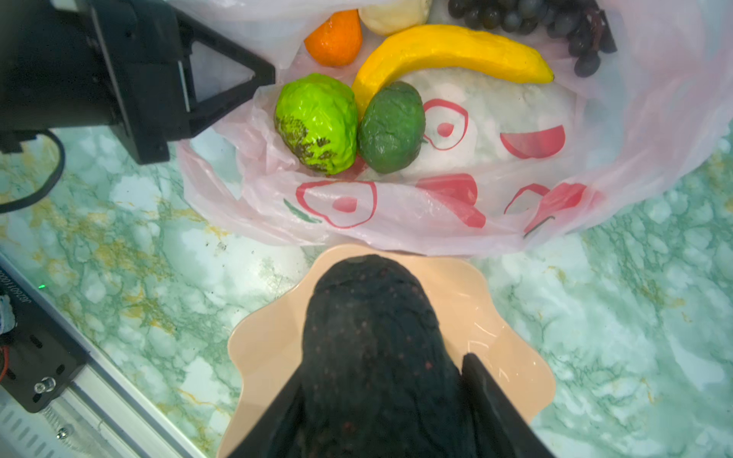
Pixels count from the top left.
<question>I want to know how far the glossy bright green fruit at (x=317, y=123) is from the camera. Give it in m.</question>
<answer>0.184 meters</answer>
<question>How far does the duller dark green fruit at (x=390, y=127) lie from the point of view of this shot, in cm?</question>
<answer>20.3 centimeters</answer>
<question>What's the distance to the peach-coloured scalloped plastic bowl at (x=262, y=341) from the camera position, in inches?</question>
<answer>7.9 inches</answer>
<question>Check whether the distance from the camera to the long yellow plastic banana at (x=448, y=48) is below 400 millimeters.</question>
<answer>Yes</answer>
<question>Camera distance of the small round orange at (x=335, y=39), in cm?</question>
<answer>22.1 centimeters</answer>
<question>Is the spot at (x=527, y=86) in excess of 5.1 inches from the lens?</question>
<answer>Yes</answer>
